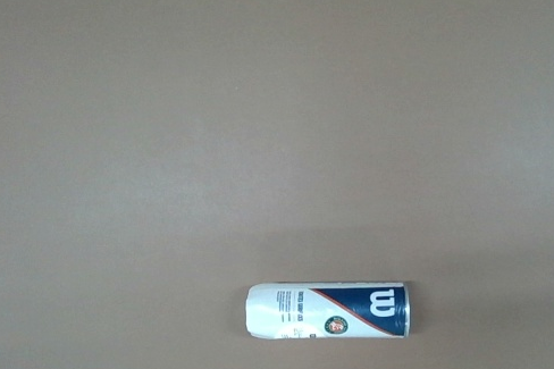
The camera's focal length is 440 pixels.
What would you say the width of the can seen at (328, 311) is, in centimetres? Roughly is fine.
About 7 cm, judging by the image.
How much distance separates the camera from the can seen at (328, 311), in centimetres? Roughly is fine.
56 cm from the camera.
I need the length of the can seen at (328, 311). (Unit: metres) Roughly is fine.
close to 0.21 m
